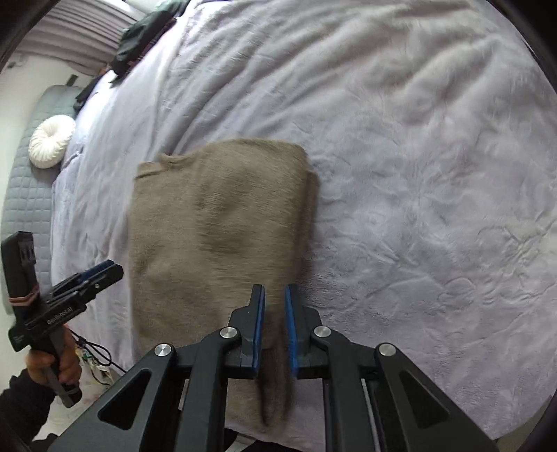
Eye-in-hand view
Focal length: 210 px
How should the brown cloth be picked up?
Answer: Pinch an edge and lift gently
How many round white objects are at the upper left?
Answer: Just one
From the camera, how far is the blanket at pixel (417, 173)? I need it in millimeters. A rough figure will do. Don't use digits.
Answer: one hundred thirty-six millimetres
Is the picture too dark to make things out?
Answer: No, the scene is bright enough to see clearly.
